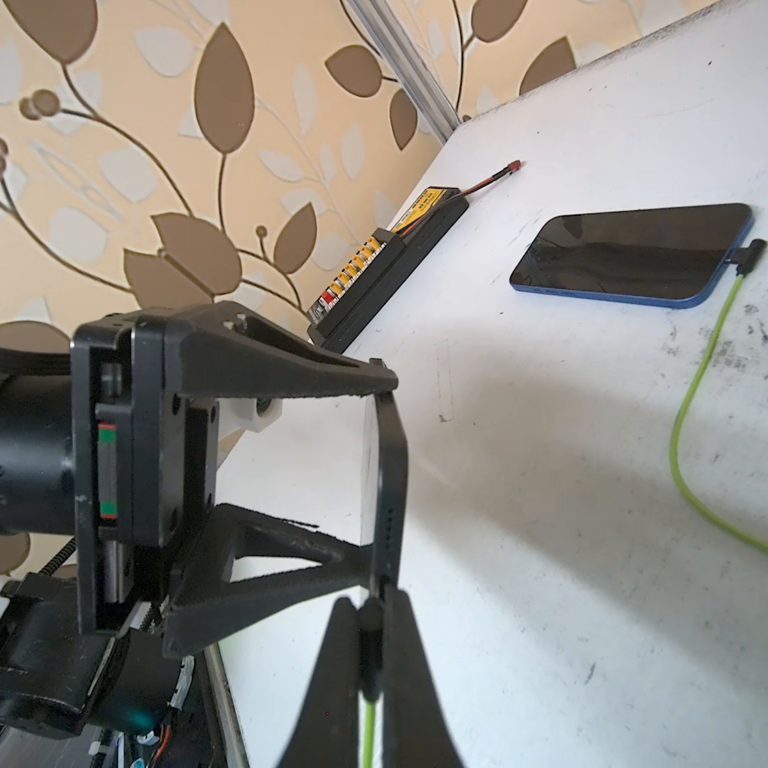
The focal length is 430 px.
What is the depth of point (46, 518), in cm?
15.3
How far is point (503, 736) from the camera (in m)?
0.20
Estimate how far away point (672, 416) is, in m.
0.22
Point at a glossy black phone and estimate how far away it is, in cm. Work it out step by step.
Location: (639, 257)
Opposite edges: (514, 269), (733, 253)
Size in the image = √((733 − 514)² + (269 − 253)²) = 220 px
True size ≈ 14.9 cm
Depth = focal length × true size / size in the image = 430 × 14.9 / 220 = 29.1 cm
